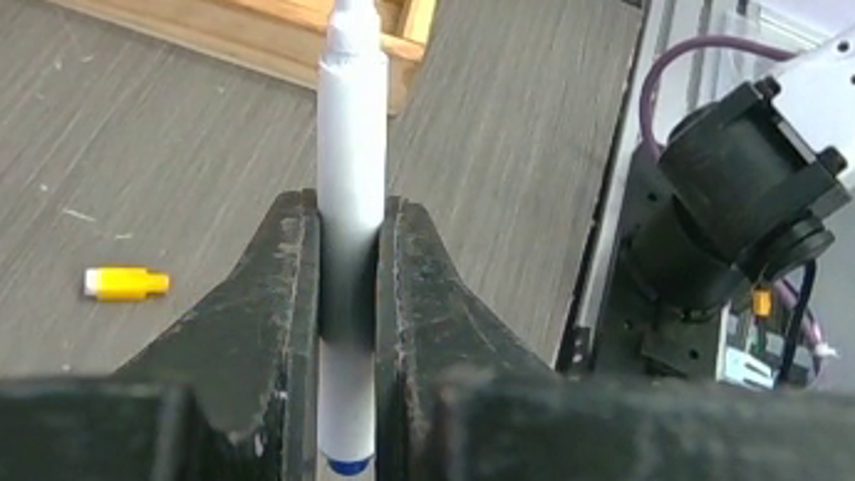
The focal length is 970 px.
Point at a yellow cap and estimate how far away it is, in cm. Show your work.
Location: (115, 283)
Endpoints: (85, 285), (169, 285)
Size in the image = 169 − 85 = 84 px
True size ≈ 4.1 cm
Distance = focal length × true size / size in the image = 970 × 4.1 / 84 = 47.3 cm
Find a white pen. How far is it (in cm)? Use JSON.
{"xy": [350, 90], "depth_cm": 12.1}
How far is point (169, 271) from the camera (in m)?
0.504
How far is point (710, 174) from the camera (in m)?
0.481
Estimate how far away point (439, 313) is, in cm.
9.8
